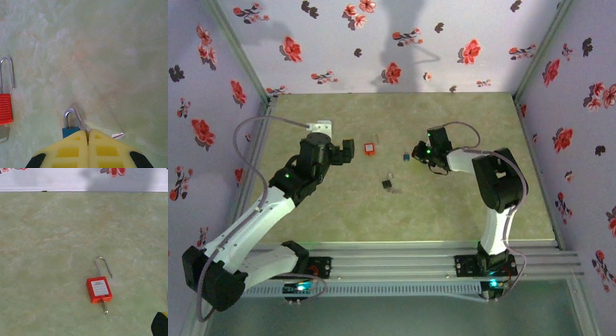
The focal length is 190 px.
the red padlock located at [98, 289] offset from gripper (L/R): 68 mm right
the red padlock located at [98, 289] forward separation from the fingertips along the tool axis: 211 mm
